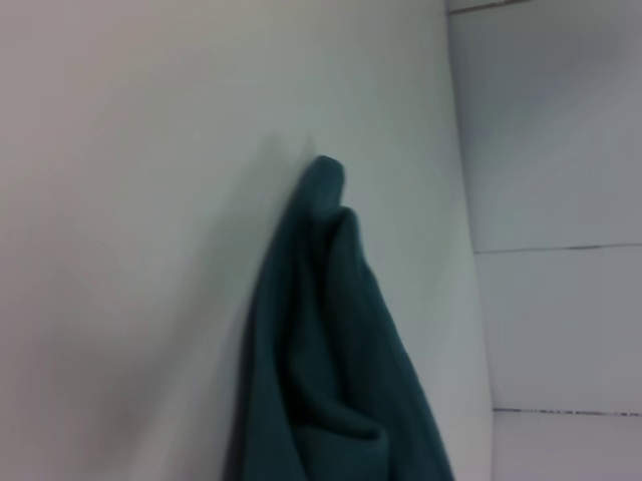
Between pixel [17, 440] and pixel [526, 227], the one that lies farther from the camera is pixel [526, 227].
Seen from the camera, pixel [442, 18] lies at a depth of 814mm.
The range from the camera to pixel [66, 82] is 153mm.
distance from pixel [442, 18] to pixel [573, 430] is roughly 790mm
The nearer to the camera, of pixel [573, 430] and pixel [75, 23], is pixel [75, 23].
